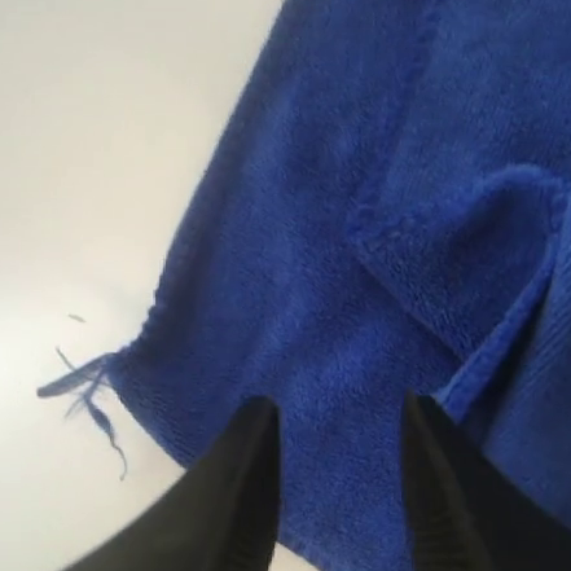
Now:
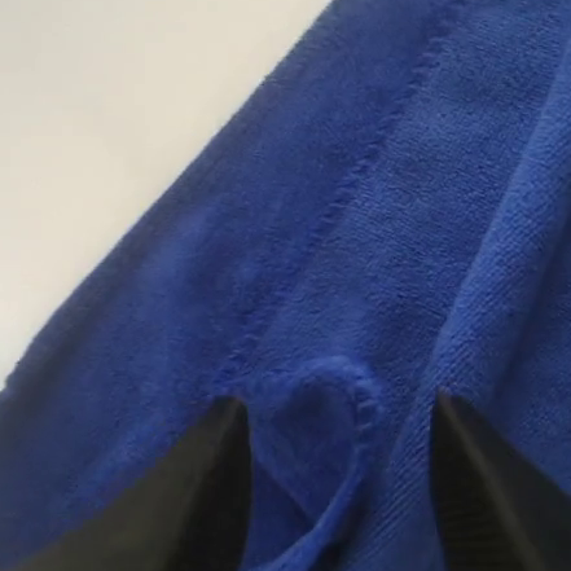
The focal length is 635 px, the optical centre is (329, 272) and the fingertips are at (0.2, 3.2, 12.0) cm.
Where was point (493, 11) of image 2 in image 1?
out of view
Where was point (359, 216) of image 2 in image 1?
[448, 51]
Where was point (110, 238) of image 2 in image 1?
[207, 151]
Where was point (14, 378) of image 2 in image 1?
[162, 292]
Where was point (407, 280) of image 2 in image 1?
[517, 105]
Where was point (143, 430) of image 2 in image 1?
[286, 317]
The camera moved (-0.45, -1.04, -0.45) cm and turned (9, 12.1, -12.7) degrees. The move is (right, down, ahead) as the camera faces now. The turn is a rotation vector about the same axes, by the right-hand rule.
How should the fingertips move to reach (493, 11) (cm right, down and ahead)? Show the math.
In image 1: out of view, so can't triangulate
Depth ≈ 18.2 cm
Right of the camera = (x - centre x) × depth / focal length = (493 - 329) × 18.2 / 635 = 4.7 cm
Down from the camera = (y - centre y) × depth / focal length = (11 - 272) × 18.2 / 635 = -7.5 cm
From the fingertips = (right, down, depth) - fingertips = (4.7, -7.5, 18.2) - (0.2, 3.2, 12.0) = (4.5, -10.7, 6.2) cm
Would closing now pinch that exact spot? no
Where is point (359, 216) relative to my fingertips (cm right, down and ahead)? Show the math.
In image 1: (448, 51)
Lens distortion: small
Without the rotation = (448, 51) rotated by (-9, -12.1, 12.7) degrees = (344, 176)
Parallax in y = 176 - 216 = -40 px
Pixels from centre = 176 - 272 = -96 px
Depth = (focal length × move down - pixels from centre × move ahead) / parallax = (635 × (-1.04) - (-96) × (-0.45)) / (-40) = (-660.4 - 43.2) / (-40) = -703.6 / (-40) = 17.6 cm
Right of the camera = (x - centre x) × depth / focal length = (359 - 329) × 17.6 / 635 = 0.8 cm
Down from the camera = (y - centre y) × depth / focal length = (216 - 272) × 17.6 / 635 = -1.6 cm
From the fingertips = (right, down, depth) - fingertips = (0.8, -1.6, 17.6) - (0.2, 3.2, 12.0) = (0.6, -4.8, 5.6) cm
Would closing now pinch that exact spot? no
